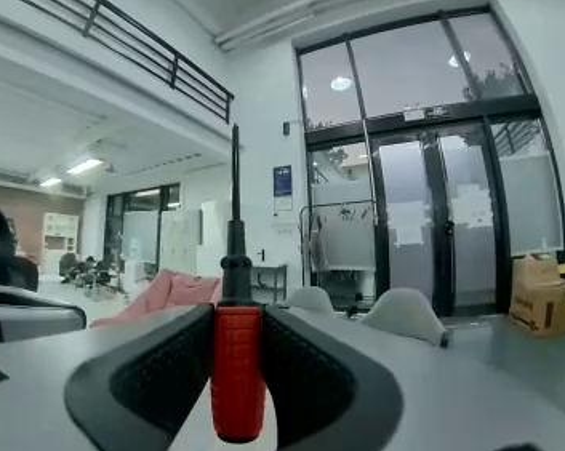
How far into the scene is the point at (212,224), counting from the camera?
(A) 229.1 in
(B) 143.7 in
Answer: B
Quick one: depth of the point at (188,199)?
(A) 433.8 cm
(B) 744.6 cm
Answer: A
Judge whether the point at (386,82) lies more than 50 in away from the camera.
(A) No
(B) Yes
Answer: B
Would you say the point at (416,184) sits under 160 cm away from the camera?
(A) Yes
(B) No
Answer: B
